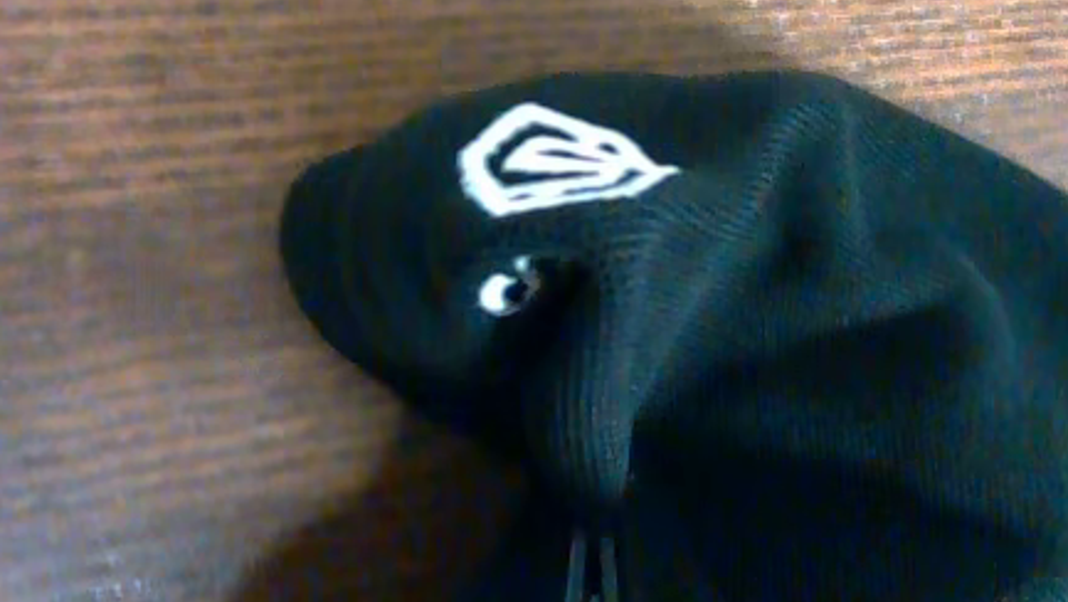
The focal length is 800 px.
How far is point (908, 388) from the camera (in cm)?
10.1
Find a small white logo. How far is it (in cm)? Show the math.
Location: (541, 164)
Endpoints: (459, 168), (632, 142)
Span in the image = √((632 − 459)² + (168 − 142)²) = 175 px
Real span ≈ 1.9 cm
Distance = focal length × real span ÷ span in the image = 800 × 1.9 ÷ 175 = 8.7 cm
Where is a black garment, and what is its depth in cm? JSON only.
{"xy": [908, 413], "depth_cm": 10.1}
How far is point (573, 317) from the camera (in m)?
0.08
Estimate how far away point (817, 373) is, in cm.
10.1
